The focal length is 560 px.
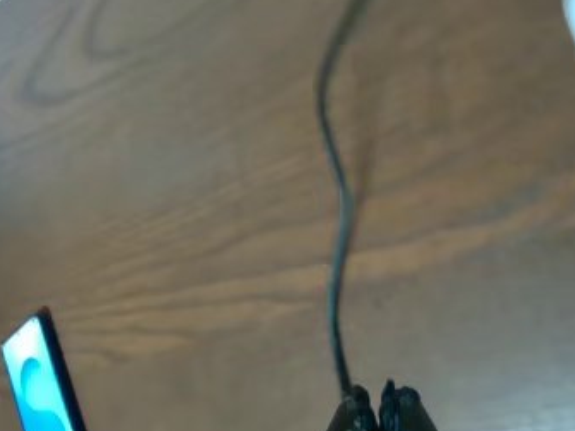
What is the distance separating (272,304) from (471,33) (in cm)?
19.0

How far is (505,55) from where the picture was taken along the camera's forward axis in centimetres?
25.6

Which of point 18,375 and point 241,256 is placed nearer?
point 241,256

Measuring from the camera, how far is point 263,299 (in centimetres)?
34.6

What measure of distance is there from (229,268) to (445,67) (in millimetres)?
182

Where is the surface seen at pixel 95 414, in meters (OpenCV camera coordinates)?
(-0.149, 0.157, 0.453)

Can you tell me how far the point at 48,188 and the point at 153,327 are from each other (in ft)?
0.559

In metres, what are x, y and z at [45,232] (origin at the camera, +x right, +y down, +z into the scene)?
(-0.202, 0.015, 0.500)

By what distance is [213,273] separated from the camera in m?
0.374

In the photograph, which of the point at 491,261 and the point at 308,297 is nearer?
the point at 491,261

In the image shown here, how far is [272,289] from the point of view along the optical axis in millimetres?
343

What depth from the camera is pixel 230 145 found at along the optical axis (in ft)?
1.202

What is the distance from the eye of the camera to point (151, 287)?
1.353ft

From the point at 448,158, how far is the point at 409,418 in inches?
8.40

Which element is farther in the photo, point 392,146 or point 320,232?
point 320,232

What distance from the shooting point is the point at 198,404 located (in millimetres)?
381

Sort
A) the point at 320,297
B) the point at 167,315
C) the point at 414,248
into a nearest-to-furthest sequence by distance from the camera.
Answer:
the point at 414,248 → the point at 320,297 → the point at 167,315

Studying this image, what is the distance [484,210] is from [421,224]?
0.034m

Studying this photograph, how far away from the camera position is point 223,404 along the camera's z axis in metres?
0.366

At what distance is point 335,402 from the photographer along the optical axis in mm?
311

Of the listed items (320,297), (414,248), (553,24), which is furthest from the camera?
(320,297)

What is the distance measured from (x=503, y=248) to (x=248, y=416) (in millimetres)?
196

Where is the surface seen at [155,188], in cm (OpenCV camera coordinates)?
(-9.2, -1.9, 41.2)
